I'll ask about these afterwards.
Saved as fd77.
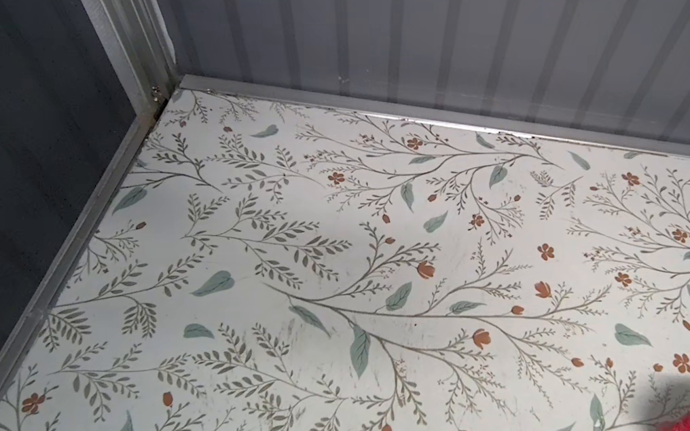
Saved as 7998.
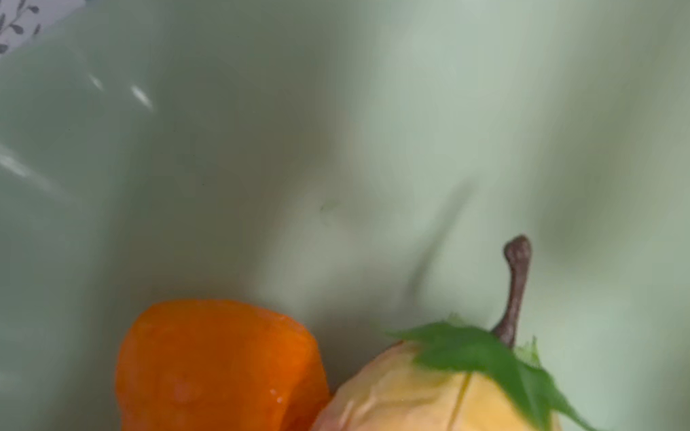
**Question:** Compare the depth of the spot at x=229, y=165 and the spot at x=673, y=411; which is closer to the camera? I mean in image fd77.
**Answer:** spot at x=673, y=411

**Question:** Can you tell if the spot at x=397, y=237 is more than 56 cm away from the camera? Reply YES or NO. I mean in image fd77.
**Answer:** NO

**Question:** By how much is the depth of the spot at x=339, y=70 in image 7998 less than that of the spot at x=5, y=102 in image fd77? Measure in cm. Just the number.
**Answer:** 32.1

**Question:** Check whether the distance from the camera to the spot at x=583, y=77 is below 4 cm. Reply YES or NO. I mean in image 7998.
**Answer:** NO

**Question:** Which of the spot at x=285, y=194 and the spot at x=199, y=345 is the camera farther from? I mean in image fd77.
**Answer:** spot at x=285, y=194

